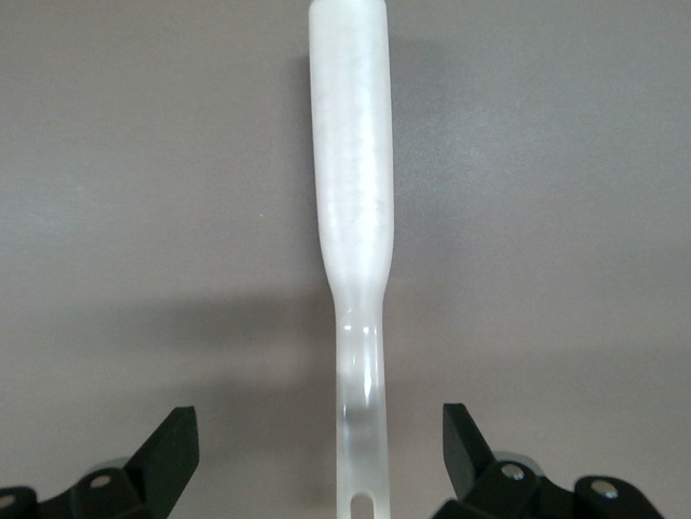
Please tell me the depth of the surface at <276, 188> as seen from the camera. I need it in m. Format: JSON
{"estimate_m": 0.249}
Tell me if the surface at <339, 258> is farther away than the surface at <642, 307>. Format: JSON
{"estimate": false}
I'd like the distance from the camera to the surface at <65, 486>. I need it in m. Format: JSON
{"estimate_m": 0.271}
Now find how far the surface at <339, 258> is from the surface at <276, 188>. I need it in m. Format: JSON
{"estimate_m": 0.076}
How far does the surface at <175, 255> lie from the point of view of this shot, in m? Format: JSON
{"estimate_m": 0.256}
Based on this photo, what's the distance between the surface at <461, 307> and the surface at <65, 486>, in m? Format: JSON
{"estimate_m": 0.281}
What distance separates the surface at <316, 378> from the surface at <642, 307>, in m? Format: JSON
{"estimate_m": 0.201}
